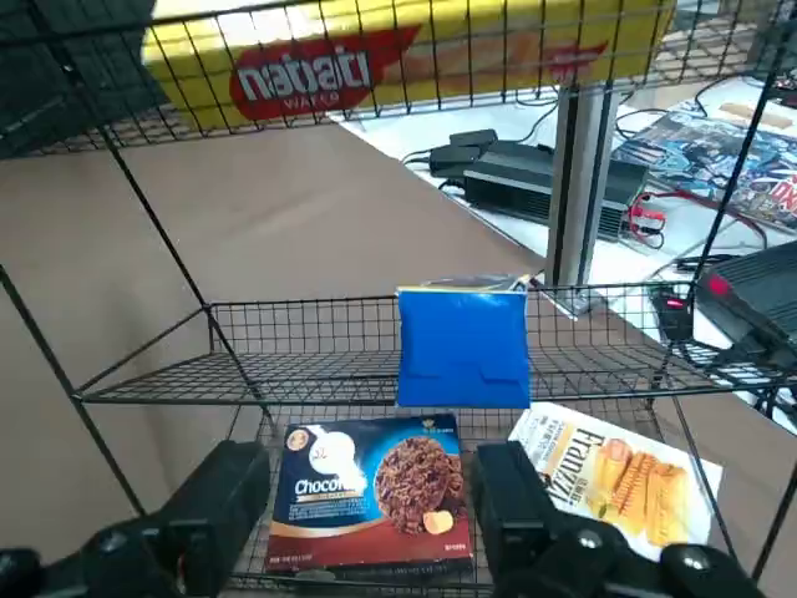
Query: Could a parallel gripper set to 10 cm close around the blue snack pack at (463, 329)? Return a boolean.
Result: true
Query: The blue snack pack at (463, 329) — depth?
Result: roughly 20.8 cm
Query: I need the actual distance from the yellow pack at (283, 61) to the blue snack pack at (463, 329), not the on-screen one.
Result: roughly 12.8 cm
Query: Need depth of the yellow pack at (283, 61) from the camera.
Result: roughly 18.3 cm
